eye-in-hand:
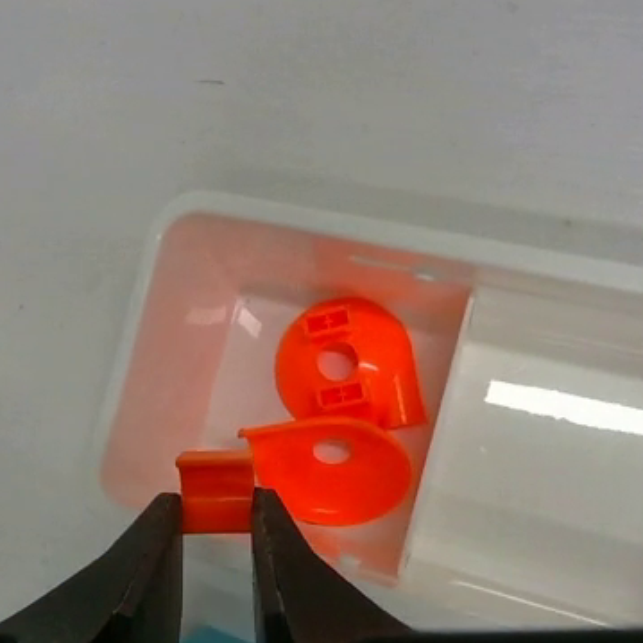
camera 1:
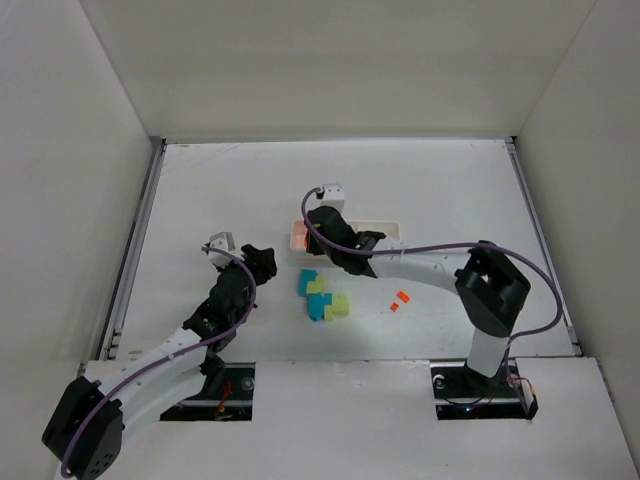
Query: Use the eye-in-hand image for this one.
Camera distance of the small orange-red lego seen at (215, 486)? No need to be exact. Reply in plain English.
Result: Along the camera's viewing axis, the small orange-red lego seen at (215, 486) is 15 centimeters out.
